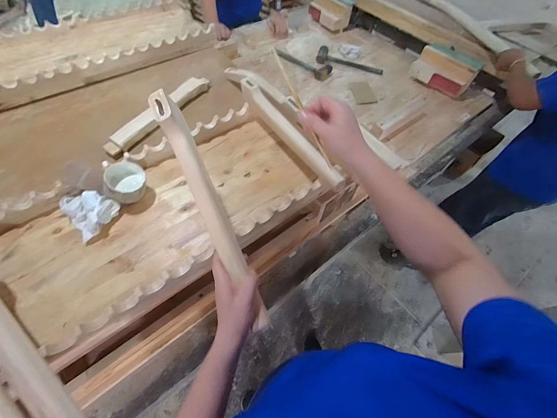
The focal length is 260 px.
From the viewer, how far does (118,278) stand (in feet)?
1.665

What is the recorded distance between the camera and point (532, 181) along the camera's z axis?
938 millimetres

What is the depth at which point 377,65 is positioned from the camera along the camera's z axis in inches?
50.67

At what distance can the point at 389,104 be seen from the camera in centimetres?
108.9

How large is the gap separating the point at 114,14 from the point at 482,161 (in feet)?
7.164

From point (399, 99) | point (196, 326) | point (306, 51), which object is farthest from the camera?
point (306, 51)

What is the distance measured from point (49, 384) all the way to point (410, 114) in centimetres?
123.4

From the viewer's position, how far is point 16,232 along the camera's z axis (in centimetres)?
54.9

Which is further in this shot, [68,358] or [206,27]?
[206,27]

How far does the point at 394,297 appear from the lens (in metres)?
1.427

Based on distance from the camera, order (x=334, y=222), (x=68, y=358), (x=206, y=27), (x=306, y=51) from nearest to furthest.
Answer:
1. (x=68, y=358)
2. (x=334, y=222)
3. (x=206, y=27)
4. (x=306, y=51)

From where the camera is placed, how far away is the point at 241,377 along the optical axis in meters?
1.203

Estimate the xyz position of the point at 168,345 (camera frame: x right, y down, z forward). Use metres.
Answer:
(-0.263, 0.326, 0.610)

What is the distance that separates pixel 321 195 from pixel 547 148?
2.741 feet

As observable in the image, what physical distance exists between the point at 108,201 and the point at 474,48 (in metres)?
1.500

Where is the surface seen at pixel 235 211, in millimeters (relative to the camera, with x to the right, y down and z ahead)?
(-101, 7, 602)

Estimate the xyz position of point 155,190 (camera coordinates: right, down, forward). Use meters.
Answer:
(-0.301, -0.045, 0.625)

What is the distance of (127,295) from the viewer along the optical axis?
1.604ft

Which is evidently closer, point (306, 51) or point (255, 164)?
point (255, 164)

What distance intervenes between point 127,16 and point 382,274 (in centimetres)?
176.0

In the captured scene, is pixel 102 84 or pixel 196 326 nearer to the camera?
pixel 196 326

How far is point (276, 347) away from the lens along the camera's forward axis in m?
1.276

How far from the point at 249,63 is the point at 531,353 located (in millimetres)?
1363
